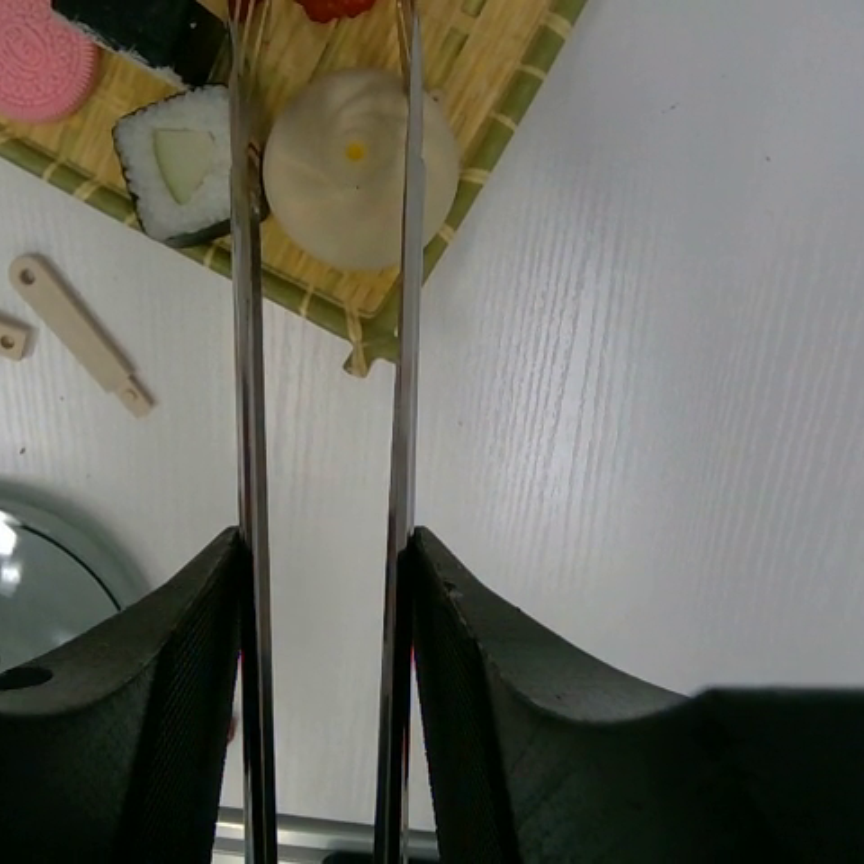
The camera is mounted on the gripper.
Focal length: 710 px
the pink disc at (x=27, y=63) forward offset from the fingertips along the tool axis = 15.7 centimetres
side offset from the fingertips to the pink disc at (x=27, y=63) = 9.7 centimetres left
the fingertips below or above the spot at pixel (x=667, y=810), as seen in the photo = above
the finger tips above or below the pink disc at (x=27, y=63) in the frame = below
